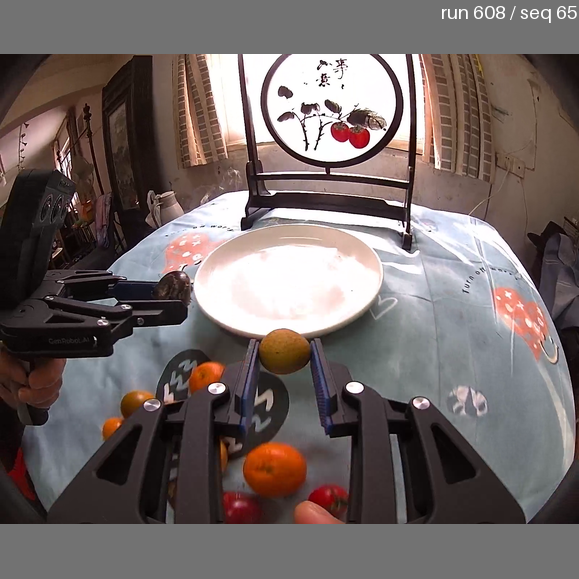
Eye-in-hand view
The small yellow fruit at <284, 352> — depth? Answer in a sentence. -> The small yellow fruit at <284, 352> has a depth from the camera of 0.106 m.
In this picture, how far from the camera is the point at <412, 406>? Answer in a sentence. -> The camera depth at the point at <412, 406> is 0.061 m.
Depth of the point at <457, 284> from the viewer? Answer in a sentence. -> Looking through the camera, the point at <457, 284> is about 0.260 m away.
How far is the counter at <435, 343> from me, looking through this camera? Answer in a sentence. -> From the lens, the counter at <435, 343> is about 0.200 m away.
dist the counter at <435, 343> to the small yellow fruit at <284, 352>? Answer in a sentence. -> As the crow flies, the counter at <435, 343> to the small yellow fruit at <284, 352> is 0.191 m.
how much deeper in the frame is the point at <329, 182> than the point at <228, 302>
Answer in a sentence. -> The extra depth of the point at <329, 182> over the point at <228, 302> is 0.708 m.
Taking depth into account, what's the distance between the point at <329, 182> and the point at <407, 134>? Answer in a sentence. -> The segment joining the point at <329, 182> and the point at <407, 134> has a length of 0.464 m.
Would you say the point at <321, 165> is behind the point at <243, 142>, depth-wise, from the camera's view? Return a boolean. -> false
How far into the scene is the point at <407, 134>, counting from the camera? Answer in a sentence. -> The camera is separated from the point at <407, 134> by 0.692 m.
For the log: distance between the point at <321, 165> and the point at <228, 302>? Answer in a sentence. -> The 3D distance between the point at <321, 165> and the point at <228, 302> comes to 0.330 m.
